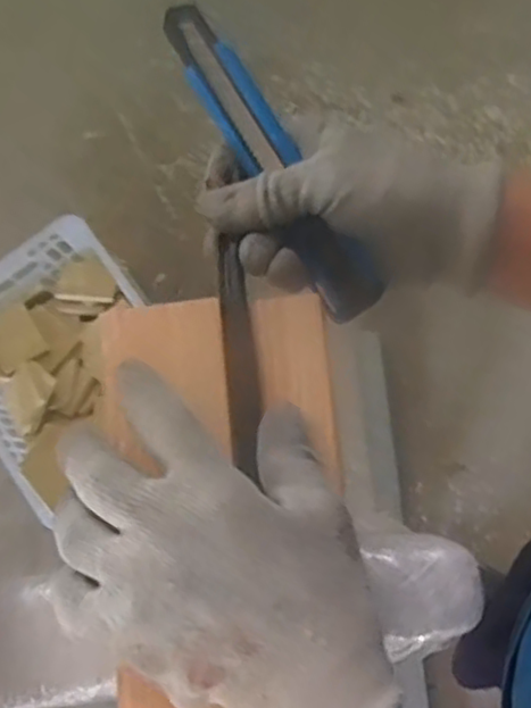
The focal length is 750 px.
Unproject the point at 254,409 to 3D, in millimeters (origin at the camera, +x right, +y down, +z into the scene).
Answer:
(-4, 25, 329)

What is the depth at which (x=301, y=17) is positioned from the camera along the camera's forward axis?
1485 mm

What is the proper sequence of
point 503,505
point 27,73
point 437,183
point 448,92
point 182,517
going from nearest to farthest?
point 182,517 → point 437,183 → point 503,505 → point 448,92 → point 27,73

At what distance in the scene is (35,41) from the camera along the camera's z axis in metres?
1.59

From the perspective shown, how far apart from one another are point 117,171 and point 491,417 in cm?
83.8

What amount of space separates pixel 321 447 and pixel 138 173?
1.24 meters

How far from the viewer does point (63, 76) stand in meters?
1.58

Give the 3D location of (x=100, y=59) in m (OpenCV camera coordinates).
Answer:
(-0.323, -0.583, 1.572)

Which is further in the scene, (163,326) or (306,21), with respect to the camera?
(306,21)

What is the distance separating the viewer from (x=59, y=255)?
1.28 m

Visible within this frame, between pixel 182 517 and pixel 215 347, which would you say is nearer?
pixel 182 517

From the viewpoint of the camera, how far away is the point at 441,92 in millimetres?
1431

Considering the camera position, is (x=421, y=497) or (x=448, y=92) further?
(x=448, y=92)

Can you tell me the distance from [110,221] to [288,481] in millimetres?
1232

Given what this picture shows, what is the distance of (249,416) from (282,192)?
0.328 ft

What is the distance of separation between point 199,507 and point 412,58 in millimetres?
1393

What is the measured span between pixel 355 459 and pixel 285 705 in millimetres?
1032

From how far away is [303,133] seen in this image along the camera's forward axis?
4.701ft

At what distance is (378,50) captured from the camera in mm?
1475

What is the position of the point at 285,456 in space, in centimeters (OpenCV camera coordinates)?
(0.9, 4.2, 30.1)

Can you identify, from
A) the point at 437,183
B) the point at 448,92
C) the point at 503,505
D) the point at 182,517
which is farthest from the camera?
the point at 448,92

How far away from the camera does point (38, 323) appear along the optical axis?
4.177 feet

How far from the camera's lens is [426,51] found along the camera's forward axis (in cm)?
146.2
